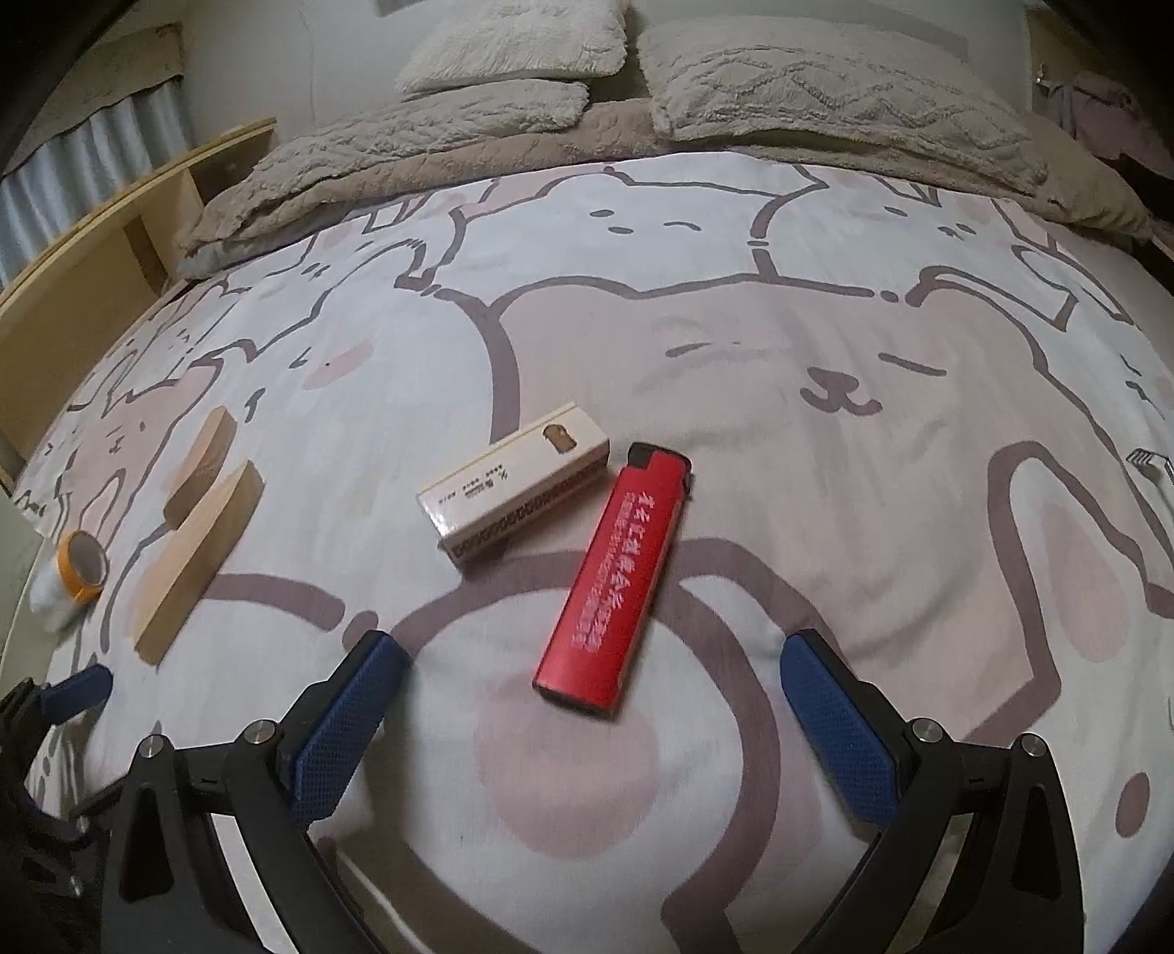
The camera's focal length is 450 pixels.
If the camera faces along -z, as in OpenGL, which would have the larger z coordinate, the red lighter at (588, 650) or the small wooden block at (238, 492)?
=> the red lighter
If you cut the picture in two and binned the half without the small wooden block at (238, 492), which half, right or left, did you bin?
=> right
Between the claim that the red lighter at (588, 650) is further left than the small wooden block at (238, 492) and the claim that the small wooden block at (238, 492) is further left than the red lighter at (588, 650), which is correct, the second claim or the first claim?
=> the second claim
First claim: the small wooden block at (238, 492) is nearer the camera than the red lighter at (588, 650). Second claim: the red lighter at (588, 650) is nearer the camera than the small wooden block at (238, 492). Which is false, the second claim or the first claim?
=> the first claim
